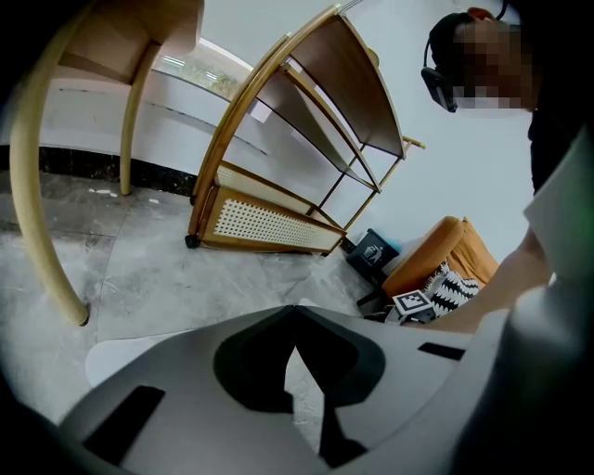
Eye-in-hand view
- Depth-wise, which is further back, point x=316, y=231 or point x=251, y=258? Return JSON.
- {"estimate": "point x=316, y=231"}
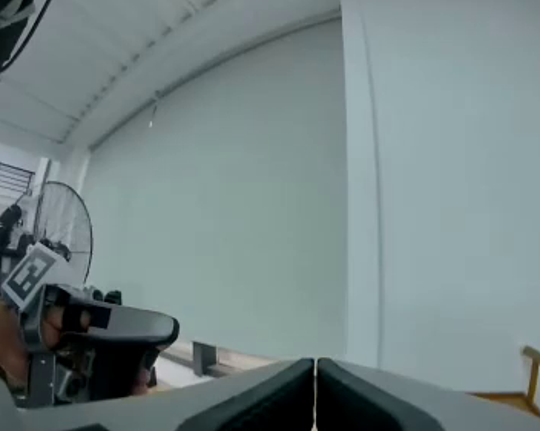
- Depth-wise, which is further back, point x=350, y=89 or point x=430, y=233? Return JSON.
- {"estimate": "point x=350, y=89"}
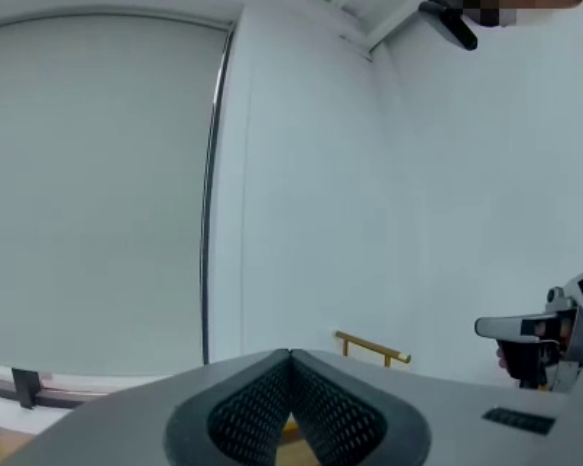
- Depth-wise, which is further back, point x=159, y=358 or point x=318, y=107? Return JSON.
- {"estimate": "point x=318, y=107"}
